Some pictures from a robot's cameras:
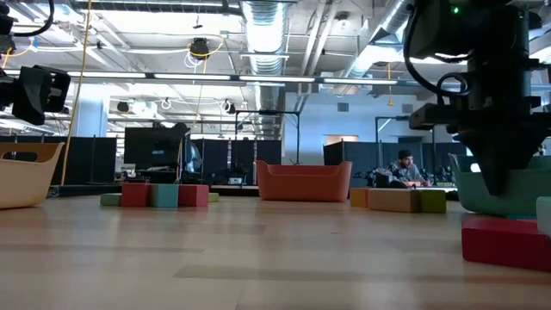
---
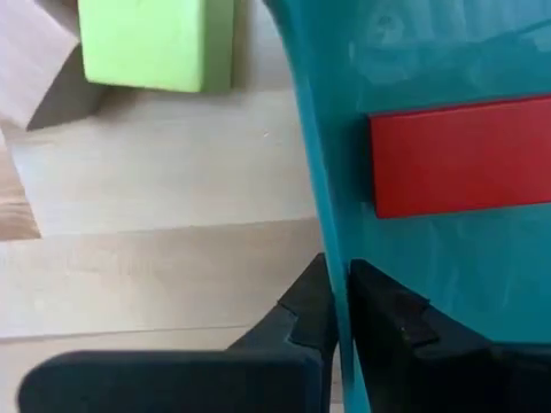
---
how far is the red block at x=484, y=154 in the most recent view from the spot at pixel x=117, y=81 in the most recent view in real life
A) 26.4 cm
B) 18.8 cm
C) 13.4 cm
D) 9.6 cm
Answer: D
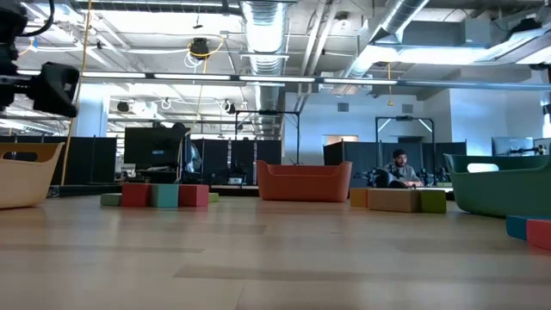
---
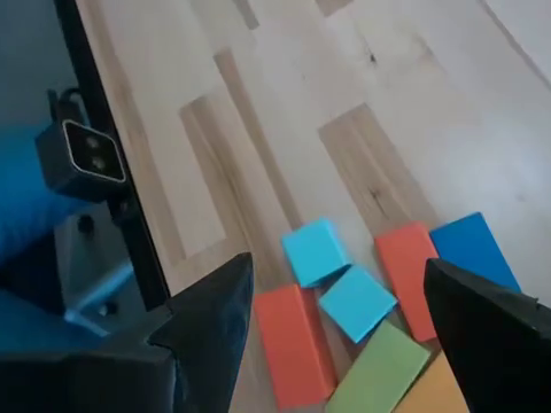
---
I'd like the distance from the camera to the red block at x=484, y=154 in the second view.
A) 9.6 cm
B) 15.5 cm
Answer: A
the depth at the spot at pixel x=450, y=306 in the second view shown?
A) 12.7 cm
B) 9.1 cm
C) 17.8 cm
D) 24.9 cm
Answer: A
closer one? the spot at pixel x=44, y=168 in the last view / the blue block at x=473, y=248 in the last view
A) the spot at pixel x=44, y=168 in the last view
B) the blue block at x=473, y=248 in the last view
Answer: B
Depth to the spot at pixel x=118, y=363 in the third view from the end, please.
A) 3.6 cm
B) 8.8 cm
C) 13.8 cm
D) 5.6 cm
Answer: A
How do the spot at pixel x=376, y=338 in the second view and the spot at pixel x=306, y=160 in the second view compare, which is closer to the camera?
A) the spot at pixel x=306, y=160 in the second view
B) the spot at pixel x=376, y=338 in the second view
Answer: B
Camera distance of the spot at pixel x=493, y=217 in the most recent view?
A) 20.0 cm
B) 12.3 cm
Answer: A
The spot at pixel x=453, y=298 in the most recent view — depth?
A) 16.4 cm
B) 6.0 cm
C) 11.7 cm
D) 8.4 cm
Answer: D
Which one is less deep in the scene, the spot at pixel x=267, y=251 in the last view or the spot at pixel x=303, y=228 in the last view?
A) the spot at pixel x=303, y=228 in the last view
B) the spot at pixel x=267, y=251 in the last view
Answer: A
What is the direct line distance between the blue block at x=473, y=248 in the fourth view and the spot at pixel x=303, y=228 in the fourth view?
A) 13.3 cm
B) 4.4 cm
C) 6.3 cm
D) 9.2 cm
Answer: D
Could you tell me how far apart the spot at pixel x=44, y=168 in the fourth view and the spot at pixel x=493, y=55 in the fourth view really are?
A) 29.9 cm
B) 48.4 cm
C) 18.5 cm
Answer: A
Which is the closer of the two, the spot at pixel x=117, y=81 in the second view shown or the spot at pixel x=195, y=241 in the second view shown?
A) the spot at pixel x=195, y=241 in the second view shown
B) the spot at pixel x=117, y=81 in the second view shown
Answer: B
